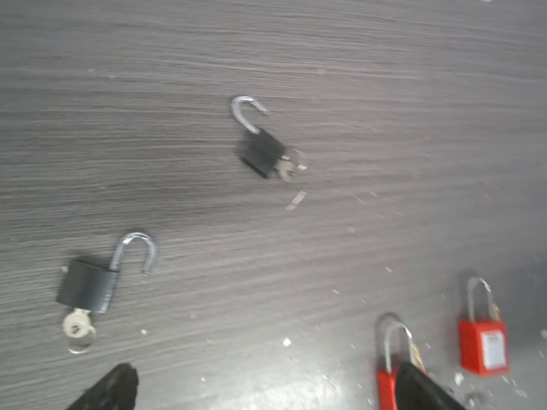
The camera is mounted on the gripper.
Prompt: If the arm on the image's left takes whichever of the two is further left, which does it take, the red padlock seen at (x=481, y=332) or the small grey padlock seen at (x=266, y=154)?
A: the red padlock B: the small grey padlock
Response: B: the small grey padlock

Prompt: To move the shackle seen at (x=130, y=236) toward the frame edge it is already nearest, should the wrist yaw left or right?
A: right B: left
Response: A: right

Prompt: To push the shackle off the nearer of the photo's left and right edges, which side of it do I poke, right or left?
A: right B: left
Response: A: right

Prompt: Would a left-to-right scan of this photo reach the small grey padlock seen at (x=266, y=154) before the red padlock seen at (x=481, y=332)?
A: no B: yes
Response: B: yes

